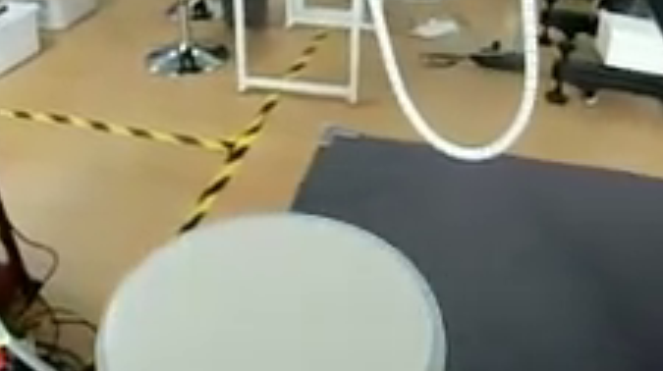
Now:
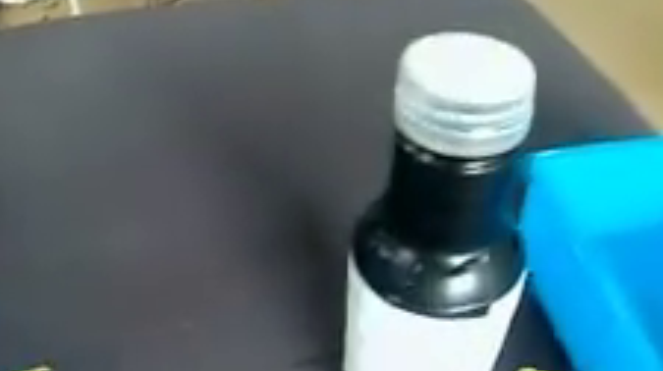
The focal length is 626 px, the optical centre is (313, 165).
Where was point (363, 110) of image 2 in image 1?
out of view
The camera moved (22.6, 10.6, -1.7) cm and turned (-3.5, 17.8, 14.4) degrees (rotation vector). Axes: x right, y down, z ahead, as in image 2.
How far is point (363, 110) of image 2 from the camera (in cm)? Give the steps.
Same point in image 1: out of view, so can't triangulate
Depth by eye: about 51.4 cm
